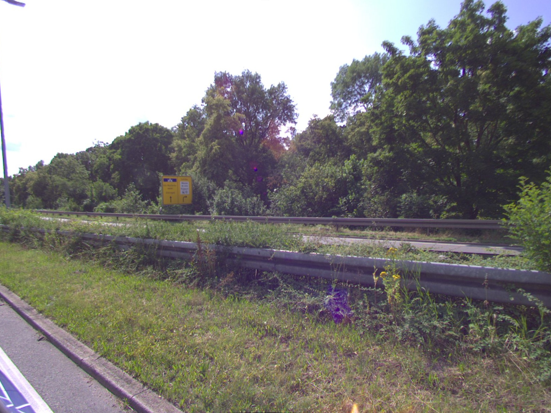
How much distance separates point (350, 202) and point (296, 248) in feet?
55.2

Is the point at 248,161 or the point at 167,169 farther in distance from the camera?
the point at 167,169

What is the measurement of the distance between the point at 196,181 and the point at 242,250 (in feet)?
82.4

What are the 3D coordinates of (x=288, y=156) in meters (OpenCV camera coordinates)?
(2.25, -8.32, 58.19)

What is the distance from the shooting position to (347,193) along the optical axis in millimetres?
21132

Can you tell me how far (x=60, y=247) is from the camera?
29.8 ft

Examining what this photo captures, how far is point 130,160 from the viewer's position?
63503 mm

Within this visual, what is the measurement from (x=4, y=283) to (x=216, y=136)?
94.3 feet

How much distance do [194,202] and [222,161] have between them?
233 inches

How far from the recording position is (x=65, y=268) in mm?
7373

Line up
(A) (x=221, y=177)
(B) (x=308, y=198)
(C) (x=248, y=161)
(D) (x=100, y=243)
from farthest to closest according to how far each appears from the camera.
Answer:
(C) (x=248, y=161) → (A) (x=221, y=177) → (B) (x=308, y=198) → (D) (x=100, y=243)

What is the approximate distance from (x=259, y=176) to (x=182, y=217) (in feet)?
56.7

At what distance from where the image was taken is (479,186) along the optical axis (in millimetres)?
15243

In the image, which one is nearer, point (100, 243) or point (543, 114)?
point (100, 243)

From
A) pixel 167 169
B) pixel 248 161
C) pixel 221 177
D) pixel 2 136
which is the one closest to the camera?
pixel 2 136

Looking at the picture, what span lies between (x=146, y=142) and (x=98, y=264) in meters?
61.7

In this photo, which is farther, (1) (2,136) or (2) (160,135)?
(2) (160,135)

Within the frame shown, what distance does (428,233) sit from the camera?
48.0 ft

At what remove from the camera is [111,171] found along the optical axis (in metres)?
65.7

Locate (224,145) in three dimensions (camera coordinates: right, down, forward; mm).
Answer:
(-4835, -5670, 32590)

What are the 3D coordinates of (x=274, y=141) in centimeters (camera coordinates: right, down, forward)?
(-15, -741, 4031)

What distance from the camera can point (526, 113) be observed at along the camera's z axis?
1252 centimetres

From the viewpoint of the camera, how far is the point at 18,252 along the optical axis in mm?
9975
